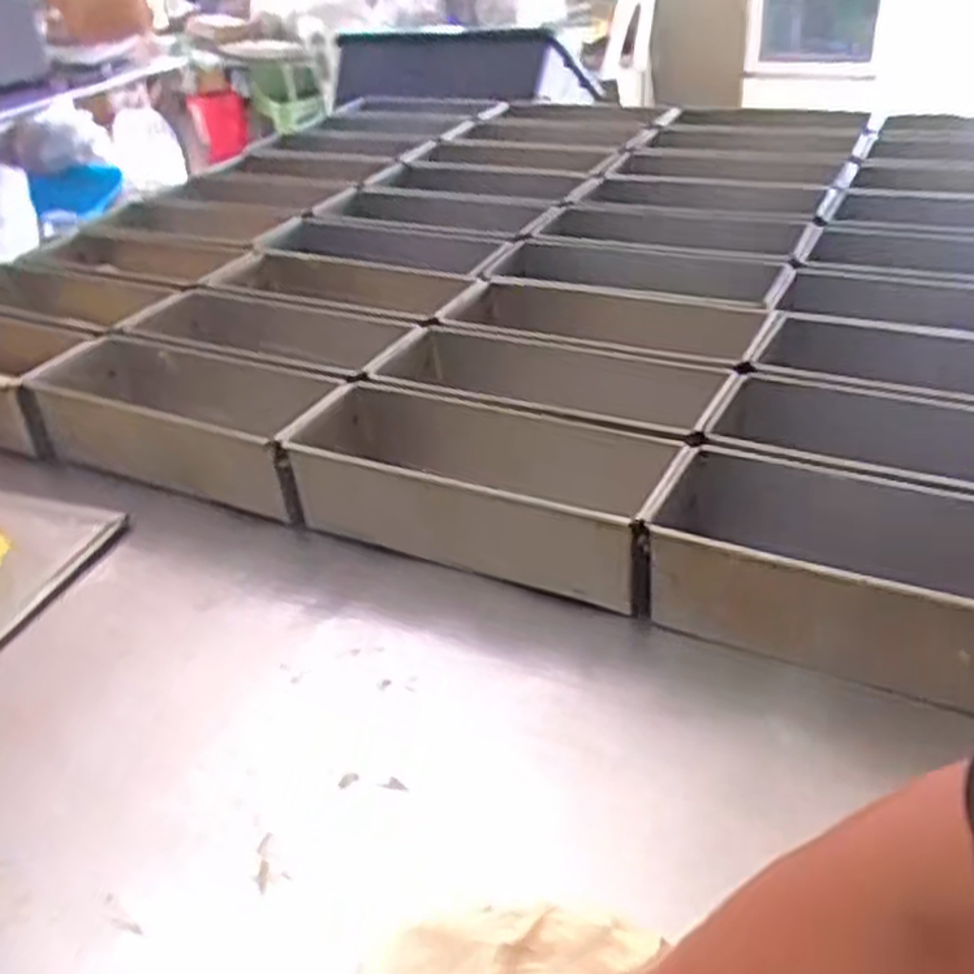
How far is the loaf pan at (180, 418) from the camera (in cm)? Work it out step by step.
Opposite edges: (28, 382), (280, 453)
Actual span ≈ 25.1 cm
Span in the image = sqrt((280 - 28)^2 + (453 - 382)^2) = 262 px
Focal length ≈ 940 px
Depth = focal length * actual span / span in the image = 940 * 25.1 / 262 = 90.1 cm
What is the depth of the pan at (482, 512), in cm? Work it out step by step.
Opposite edges: (287, 445), (633, 539)
Actual span ≈ 29.5 cm
Span in the image = sqrt((633 - 287)^2 + (539 - 445)^2) = 359 px
Depth = focal length * actual span / span in the image = 940 * 29.5 / 359 = 77.2 cm
